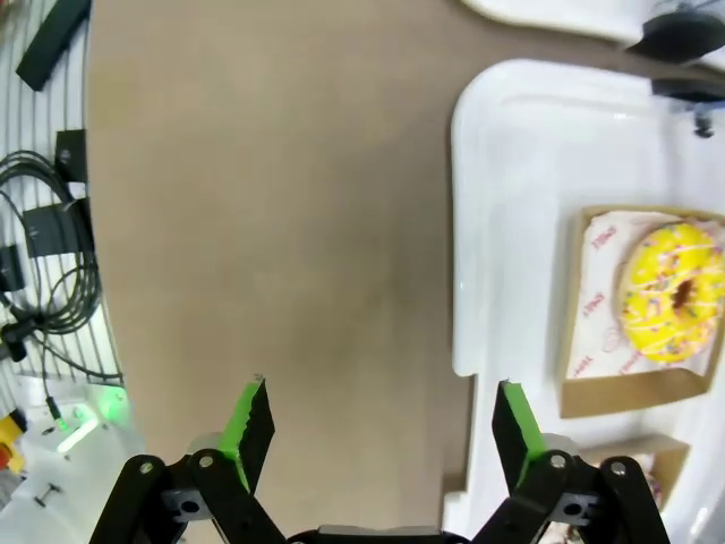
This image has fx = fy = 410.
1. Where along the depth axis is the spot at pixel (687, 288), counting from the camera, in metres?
0.214 metres
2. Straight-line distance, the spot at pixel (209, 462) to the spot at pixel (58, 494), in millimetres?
420 millimetres
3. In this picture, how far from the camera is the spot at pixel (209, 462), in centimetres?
9.4 centimetres
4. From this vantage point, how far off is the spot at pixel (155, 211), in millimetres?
243 millimetres
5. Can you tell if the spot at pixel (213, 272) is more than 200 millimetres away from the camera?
Yes
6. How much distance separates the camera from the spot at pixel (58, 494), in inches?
12.6 inches
